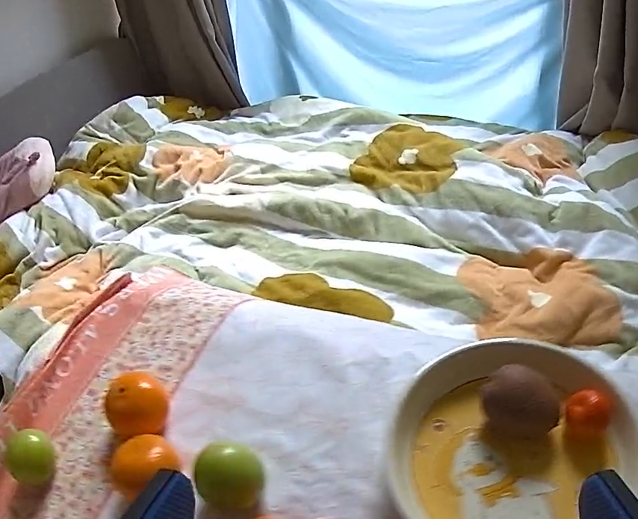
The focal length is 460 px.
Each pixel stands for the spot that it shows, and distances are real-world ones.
(1) how far the spot at (503, 451) from the spot at (192, 214)
Solution: approximately 87.9 cm
(2) Is the spot at (532, 410) nearer than 50 cm to the camera or not?
Solution: yes
(3) Tell me how far into the scene the spot at (192, 214) sits, measured from the camera.
Solution: approximately 102.6 cm
(4) Work out how far the spot at (1, 318) is from the camera's viewpoint.
Solution: approximately 80.6 cm
